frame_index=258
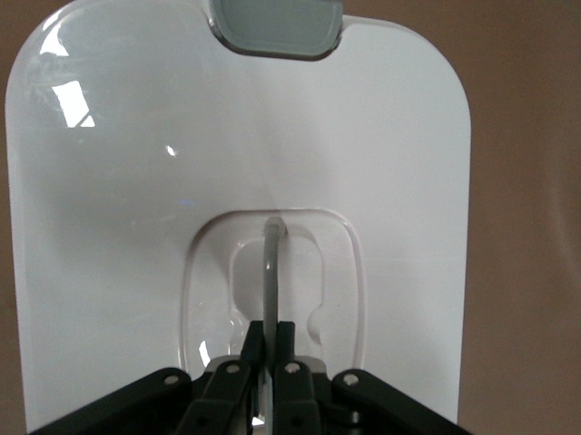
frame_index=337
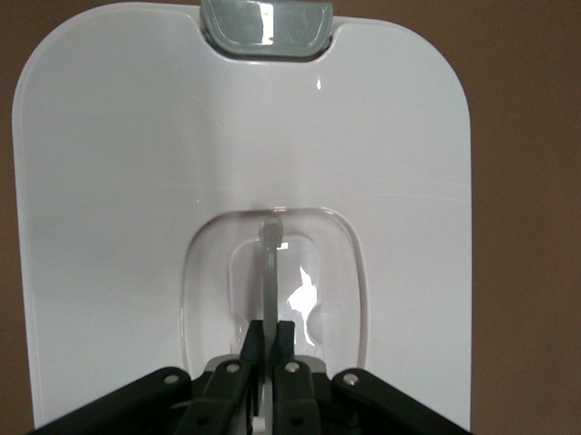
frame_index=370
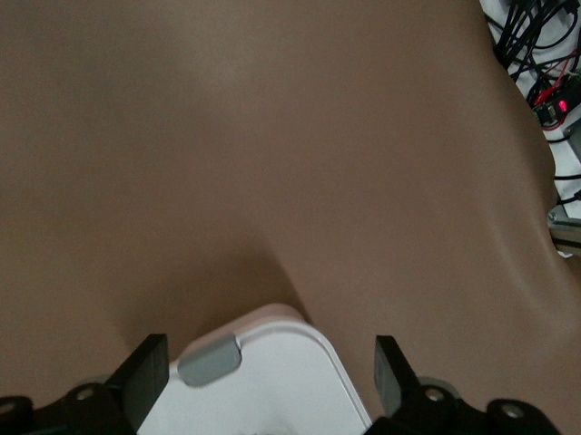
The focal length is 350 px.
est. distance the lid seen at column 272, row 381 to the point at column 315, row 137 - 32.2 centimeters.
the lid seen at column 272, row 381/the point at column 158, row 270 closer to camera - The lid seen at column 272, row 381.
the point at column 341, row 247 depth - 51.8 centimeters.
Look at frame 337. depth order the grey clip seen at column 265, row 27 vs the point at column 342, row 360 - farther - The point at column 342, row 360.
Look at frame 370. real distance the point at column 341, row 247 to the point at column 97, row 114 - 39.1 centimeters.
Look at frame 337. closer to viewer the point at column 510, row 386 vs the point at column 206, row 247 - The point at column 206, row 247.
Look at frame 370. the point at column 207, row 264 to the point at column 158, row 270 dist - 7.1 centimeters.
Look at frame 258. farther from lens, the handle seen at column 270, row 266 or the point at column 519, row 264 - The point at column 519, row 264.
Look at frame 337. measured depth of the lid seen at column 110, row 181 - 16.9 centimeters.
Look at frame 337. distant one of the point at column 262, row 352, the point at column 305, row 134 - The point at column 305, row 134.
